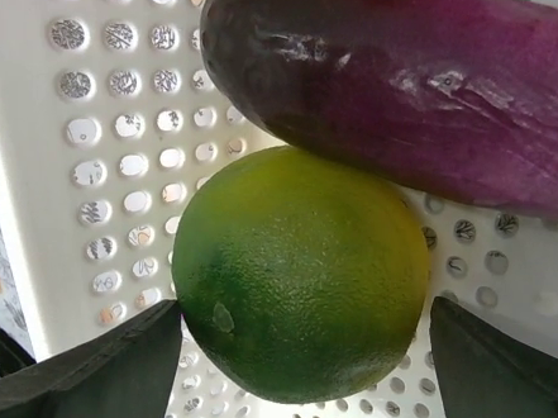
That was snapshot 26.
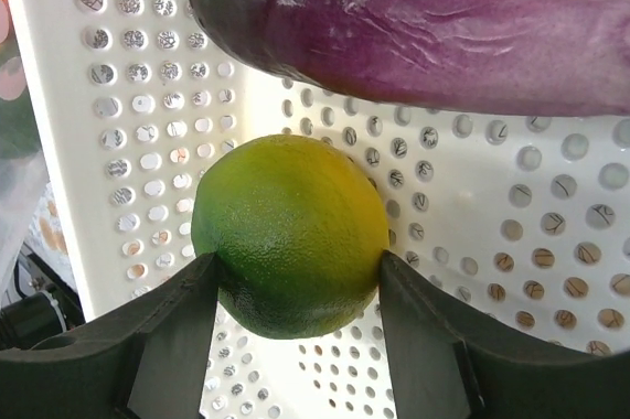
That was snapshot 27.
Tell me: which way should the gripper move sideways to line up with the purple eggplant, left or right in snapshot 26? Right.
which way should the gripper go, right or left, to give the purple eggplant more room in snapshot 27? Left.
